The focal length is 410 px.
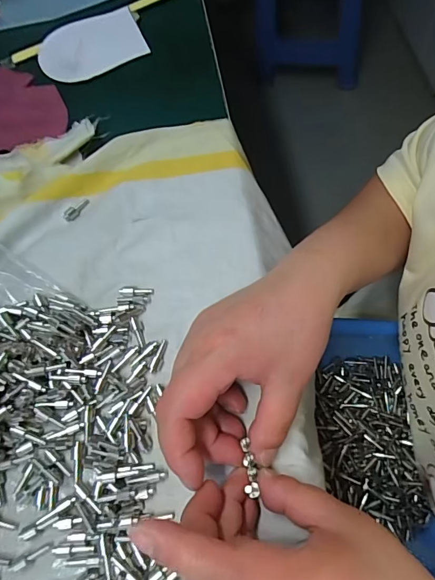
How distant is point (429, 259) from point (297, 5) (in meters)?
1.278

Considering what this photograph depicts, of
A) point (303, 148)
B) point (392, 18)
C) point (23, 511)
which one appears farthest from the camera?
point (303, 148)

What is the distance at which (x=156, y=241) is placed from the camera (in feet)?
1.037

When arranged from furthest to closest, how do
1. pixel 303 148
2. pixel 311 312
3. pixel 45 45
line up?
pixel 303 148 > pixel 45 45 > pixel 311 312

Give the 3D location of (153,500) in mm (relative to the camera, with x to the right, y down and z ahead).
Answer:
(-35, 122, 248)

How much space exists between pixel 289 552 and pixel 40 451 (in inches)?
6.62

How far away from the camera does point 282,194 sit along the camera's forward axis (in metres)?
1.966

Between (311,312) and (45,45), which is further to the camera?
(45,45)

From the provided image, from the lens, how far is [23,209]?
326 millimetres

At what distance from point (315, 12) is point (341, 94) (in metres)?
0.350

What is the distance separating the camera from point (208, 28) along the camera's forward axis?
414mm

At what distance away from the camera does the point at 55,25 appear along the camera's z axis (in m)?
0.437

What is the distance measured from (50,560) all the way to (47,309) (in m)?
0.151

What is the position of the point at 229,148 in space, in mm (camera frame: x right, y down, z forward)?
(12, -117, 340)

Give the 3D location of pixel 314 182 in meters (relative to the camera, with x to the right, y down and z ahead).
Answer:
(0.478, -0.528, 1.944)

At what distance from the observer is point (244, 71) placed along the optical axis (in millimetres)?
1455

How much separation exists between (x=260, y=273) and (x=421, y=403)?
14.1 centimetres

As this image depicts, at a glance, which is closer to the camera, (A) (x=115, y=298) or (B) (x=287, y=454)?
(B) (x=287, y=454)

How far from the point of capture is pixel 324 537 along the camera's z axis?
187mm

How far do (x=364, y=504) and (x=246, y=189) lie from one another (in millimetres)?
292

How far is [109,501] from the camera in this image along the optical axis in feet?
0.807

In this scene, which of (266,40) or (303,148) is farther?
(303,148)

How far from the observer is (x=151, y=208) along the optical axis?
32.7cm
